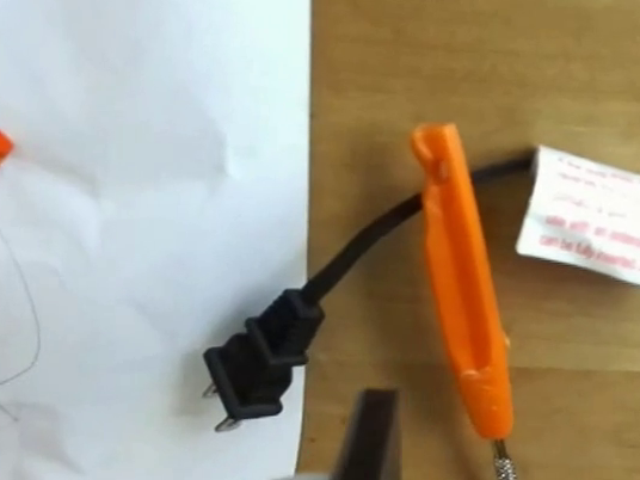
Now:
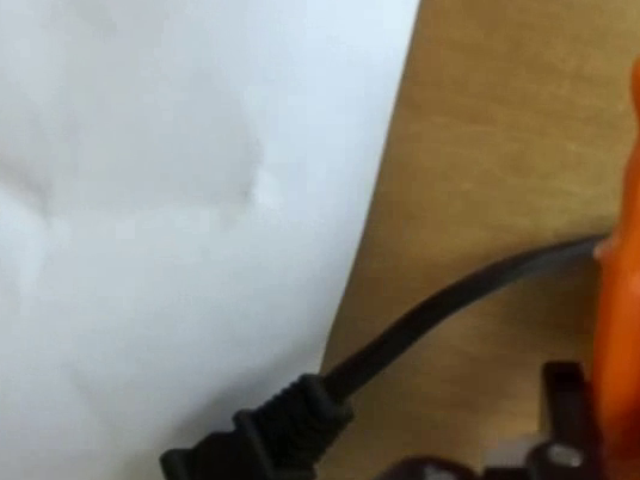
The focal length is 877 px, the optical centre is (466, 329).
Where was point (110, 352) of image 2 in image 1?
[156, 285]
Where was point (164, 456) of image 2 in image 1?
[205, 353]
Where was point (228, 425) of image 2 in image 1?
[243, 329]
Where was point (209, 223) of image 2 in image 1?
[202, 190]
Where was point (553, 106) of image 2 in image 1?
[435, 73]
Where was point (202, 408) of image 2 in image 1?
[228, 315]
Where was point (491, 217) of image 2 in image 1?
[406, 160]
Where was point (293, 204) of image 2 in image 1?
[256, 171]
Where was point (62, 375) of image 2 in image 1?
[128, 304]
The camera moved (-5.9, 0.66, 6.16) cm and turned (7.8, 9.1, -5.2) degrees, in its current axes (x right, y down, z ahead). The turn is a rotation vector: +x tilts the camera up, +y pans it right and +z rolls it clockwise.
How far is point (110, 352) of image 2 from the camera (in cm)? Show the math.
Same point in image 1: (156, 285)
Lens distortion: small
With the camera's turn undone = (156, 285) rotated by (-7.8, -9.1, 5.2) degrees = (-11, 369)
Parallax in x = -11 − 110 = -121 px
Pixels from centre = -11 − 466 = -477 px
Depth = (focal length × move right − pixels from centre × move ahead) ÷ parallax = (877 × (-5.9) − (-477) × 6.16) ÷ (-121) = (-5174.3 − (-2938.32)) ÷ (-121) = -2235.98 ÷ (-121) = 18.5 cm
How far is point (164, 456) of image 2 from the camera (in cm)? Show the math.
Same point in image 1: (205, 353)
Lens distortion: small
With the camera's turn undone = (205, 353) rotated by (-7.8, -9.1, 5.2) degrees = (33, 447)
Parallax in x = 33 − 164 = -131 px
Pixels from centre = 33 − 466 = -433 px
Depth = (focal length × move right − pixels from centre × move ahead) ÷ parallax = (877 × (-5.9) − (-433) × 6.16) ÷ (-131) = (-5174.3 − (-2667.28)) ÷ (-131) = -2507.02 ÷ (-131) = 19.1 cm
